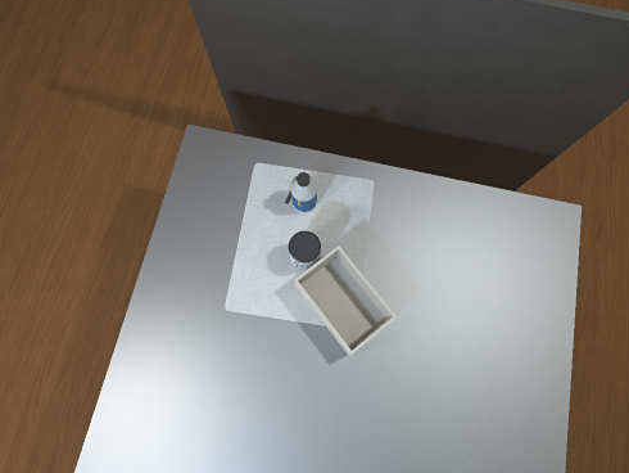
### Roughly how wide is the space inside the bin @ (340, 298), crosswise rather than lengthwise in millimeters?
117 mm.

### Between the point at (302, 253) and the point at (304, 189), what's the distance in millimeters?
145 mm.

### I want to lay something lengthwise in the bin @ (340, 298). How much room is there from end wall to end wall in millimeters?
193 mm.

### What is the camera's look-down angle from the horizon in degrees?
76°.

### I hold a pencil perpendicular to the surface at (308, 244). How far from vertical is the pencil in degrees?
0°.

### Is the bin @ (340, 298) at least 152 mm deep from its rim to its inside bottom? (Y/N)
N.

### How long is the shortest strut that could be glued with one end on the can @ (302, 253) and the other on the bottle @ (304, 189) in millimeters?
73 mm.

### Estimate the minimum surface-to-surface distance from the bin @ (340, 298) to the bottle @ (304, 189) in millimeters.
127 mm.

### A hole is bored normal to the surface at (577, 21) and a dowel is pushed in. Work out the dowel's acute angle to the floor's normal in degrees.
90°.

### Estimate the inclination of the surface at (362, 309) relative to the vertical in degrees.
90°.

